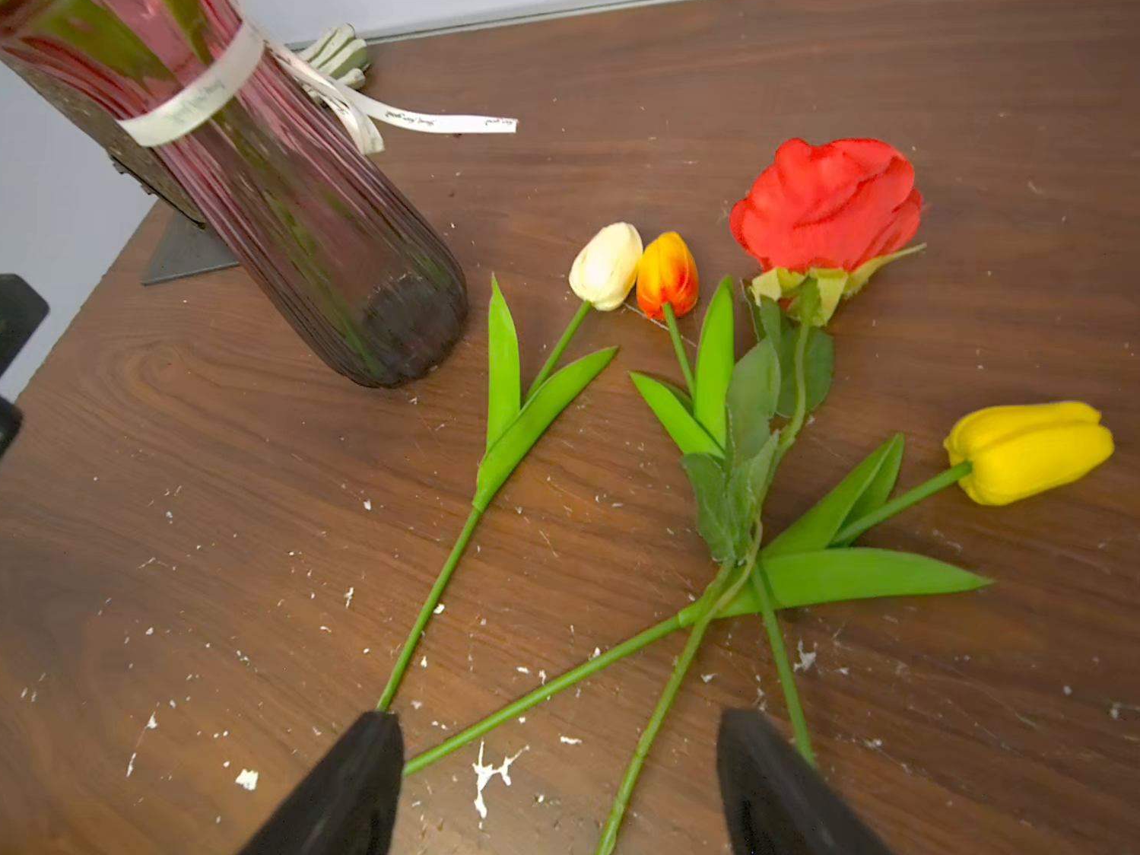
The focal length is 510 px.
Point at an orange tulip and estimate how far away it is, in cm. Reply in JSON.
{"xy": [668, 265], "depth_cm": 27.5}
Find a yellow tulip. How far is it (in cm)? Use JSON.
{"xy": [1033, 449], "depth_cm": 18.4}
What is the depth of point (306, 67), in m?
0.23
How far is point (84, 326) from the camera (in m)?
0.54
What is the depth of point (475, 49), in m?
0.50
